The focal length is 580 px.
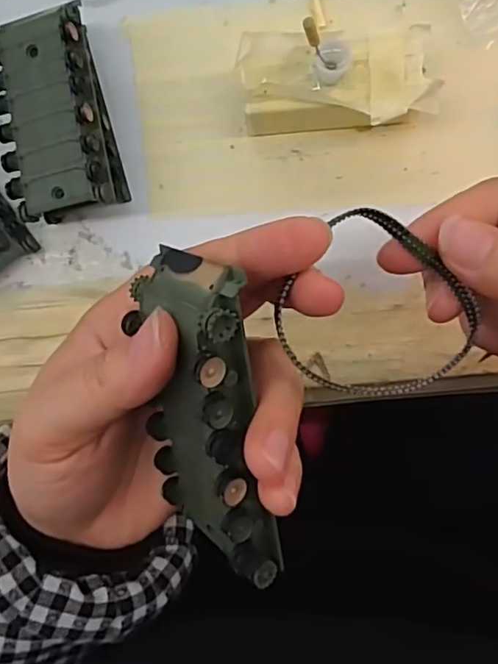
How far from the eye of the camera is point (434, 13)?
262 millimetres

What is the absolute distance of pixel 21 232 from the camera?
0.916ft

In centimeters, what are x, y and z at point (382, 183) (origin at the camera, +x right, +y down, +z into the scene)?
(6.4, -7.2, 27.0)

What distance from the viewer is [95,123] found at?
243 millimetres

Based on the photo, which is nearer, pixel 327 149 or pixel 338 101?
pixel 338 101

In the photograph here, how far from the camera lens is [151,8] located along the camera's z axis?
0.28m

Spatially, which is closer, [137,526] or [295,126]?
[137,526]

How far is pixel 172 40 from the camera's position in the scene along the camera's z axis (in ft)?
0.91

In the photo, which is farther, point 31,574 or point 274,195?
point 274,195

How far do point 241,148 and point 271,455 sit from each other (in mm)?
175

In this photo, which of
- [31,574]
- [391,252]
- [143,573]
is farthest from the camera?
[143,573]

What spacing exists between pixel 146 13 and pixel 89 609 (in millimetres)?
268

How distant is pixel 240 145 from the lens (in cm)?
27.7

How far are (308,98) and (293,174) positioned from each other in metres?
0.04

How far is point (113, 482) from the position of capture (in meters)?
0.20

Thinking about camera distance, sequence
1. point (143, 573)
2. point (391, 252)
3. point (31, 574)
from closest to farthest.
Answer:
point (391, 252) < point (31, 574) < point (143, 573)

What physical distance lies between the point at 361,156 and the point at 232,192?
2.56 inches

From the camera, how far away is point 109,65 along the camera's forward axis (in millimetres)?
279

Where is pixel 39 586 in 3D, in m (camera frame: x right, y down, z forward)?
(-0.072, 0.086, 0.211)

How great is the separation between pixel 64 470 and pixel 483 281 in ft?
0.45

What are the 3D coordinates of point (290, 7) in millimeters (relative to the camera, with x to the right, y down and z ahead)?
(21, -163, 269)

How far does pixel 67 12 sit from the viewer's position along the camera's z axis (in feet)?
0.77
